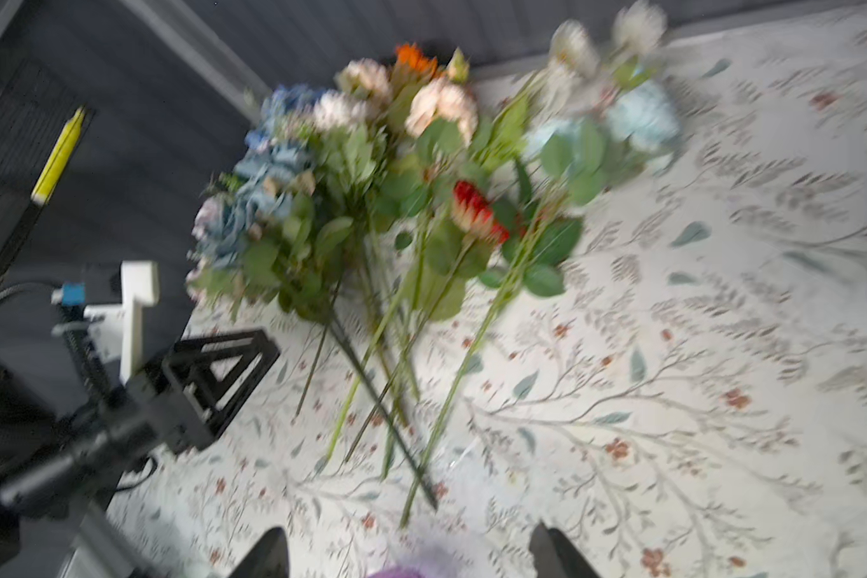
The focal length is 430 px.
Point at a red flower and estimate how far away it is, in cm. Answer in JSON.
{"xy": [472, 218], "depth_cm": 42.9}
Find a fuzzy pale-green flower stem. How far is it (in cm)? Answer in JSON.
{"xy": [545, 215], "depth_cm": 42.9}
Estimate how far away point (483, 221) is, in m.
0.425
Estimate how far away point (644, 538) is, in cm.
31.6
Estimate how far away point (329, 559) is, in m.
0.447
